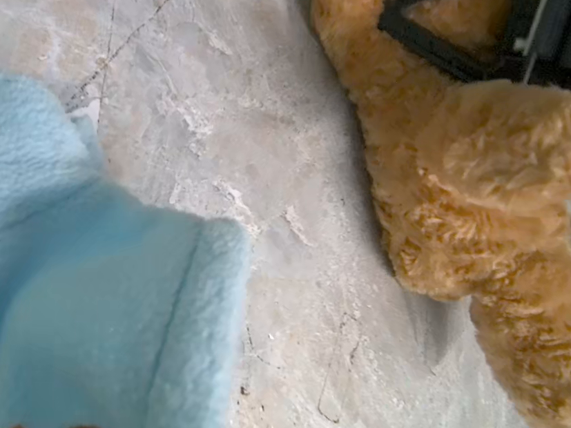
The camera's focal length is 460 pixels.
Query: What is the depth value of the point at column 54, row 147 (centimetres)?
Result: 10.9
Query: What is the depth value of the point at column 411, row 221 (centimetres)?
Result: 27.5
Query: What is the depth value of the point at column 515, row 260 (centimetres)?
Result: 26.8
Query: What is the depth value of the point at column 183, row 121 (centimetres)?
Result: 20.3
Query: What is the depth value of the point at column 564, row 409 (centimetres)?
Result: 27.4
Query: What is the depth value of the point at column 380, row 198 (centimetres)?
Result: 28.8
